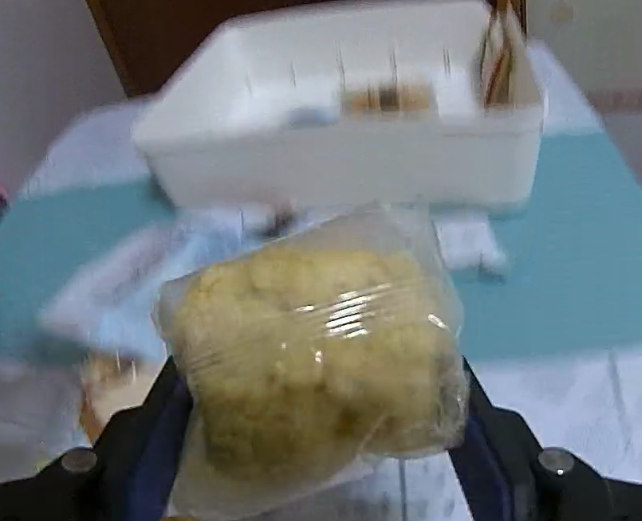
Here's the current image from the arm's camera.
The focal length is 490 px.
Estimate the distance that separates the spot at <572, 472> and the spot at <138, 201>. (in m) 0.451 m
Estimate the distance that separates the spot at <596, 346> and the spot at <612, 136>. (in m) 1.000 m
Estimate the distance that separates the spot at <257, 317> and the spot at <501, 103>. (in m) 0.401 m
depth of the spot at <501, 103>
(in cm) 41.7 cm
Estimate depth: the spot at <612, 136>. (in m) 1.009 m
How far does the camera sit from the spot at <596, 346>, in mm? 252 mm
